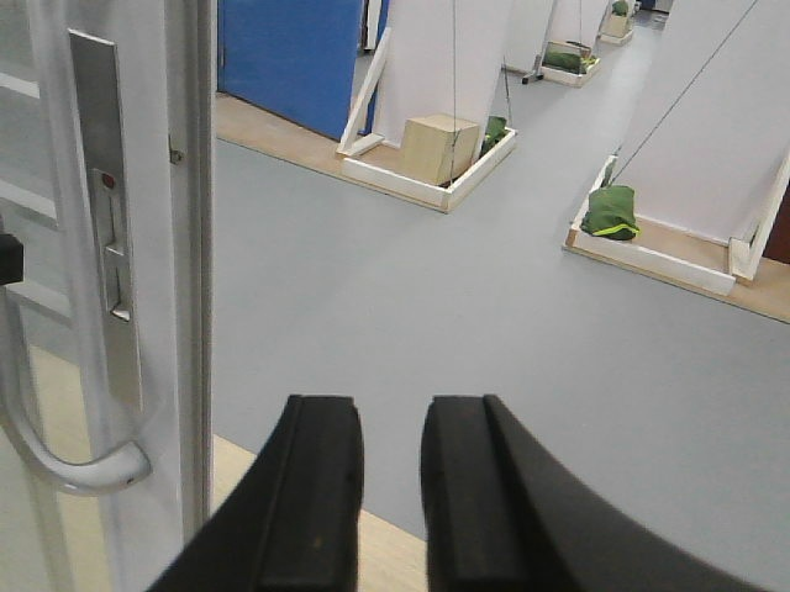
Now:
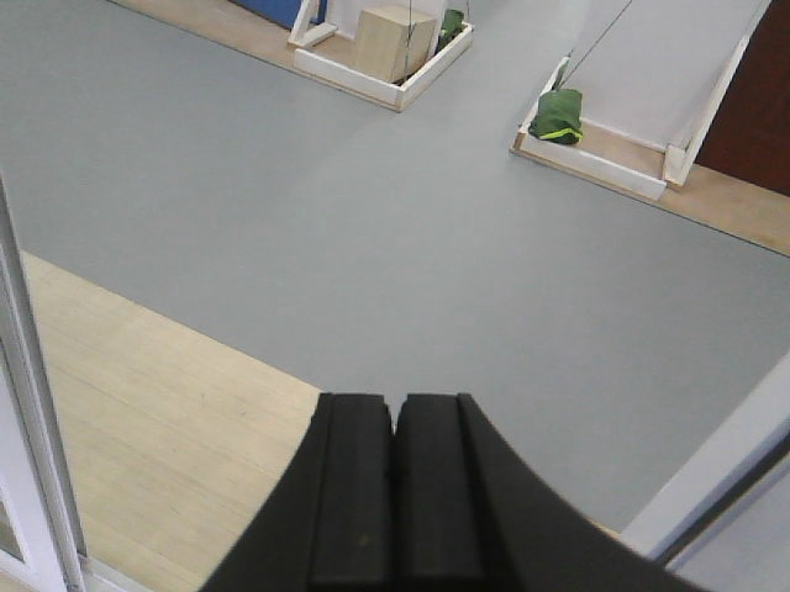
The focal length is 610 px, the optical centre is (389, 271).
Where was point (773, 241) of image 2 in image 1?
out of view
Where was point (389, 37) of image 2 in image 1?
[434, 144]
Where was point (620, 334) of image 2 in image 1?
[705, 447]
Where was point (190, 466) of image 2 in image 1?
out of view
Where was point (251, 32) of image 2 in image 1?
[301, 144]
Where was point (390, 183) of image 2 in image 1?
[440, 284]
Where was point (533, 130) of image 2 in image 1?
[586, 226]
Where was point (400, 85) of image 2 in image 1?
[446, 188]
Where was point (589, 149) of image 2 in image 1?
[647, 245]
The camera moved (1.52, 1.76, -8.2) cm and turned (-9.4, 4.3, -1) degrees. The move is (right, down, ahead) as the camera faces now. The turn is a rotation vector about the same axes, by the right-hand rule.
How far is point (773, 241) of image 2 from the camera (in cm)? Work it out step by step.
In image 1: out of view, so can't triangulate
Depth by eye ≈ 238.4 cm
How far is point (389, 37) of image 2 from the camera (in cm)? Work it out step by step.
In image 1: (434, 144)
Lens distortion: small
Corrected for the turn = (434, 144) rotated by (9.4, -4.3, 1) degrees = (392, 36)
Shift in x = 392 - 389 = 3 px, too small to triangulate
Depth by eye ≈ 250.1 cm
